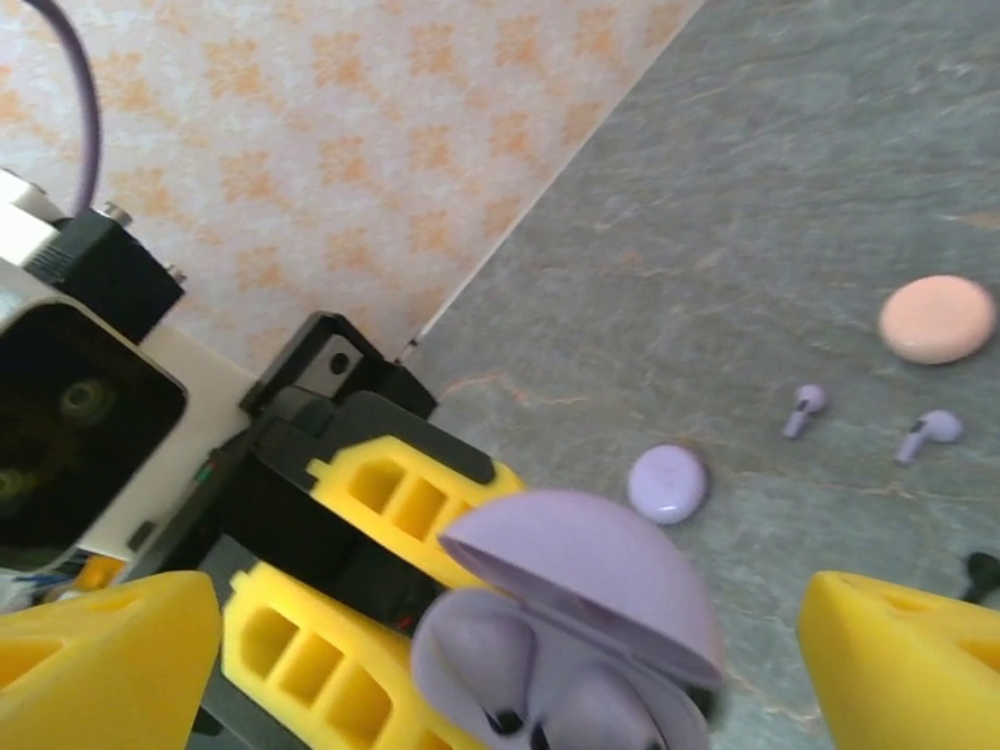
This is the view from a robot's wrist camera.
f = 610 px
Which direction, right or left, gets the peach disc near x=938, y=321 over to the lavender disc near x=669, y=482? left
Direction in the image for moving the peach disc near x=938, y=321 to the lavender disc near x=669, y=482? Answer up or down. down
